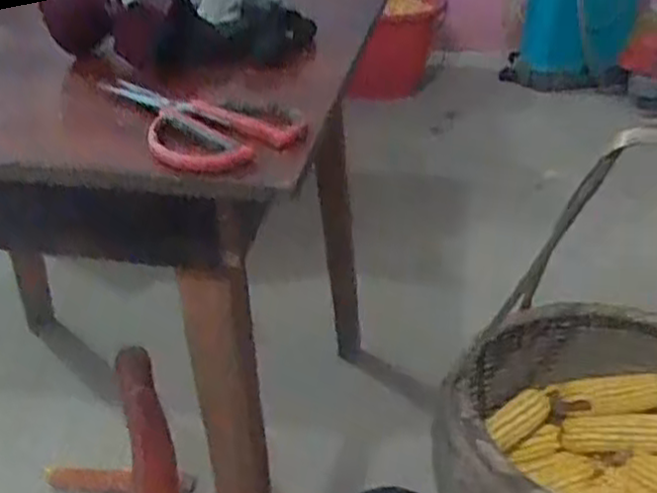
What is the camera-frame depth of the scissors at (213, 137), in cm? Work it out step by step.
Edges: (98, 85), (305, 136)
Physical span parallel to the image plane ≈ 14.9 cm
Span in pixels = √((305 − 98)² + (136 − 85)²) = 213 px
Focal length ≈ 760 px
Distance from the camera = focal length × physical span ÷ span in pixels = 760 × 14.9 ÷ 213 = 53.2 cm
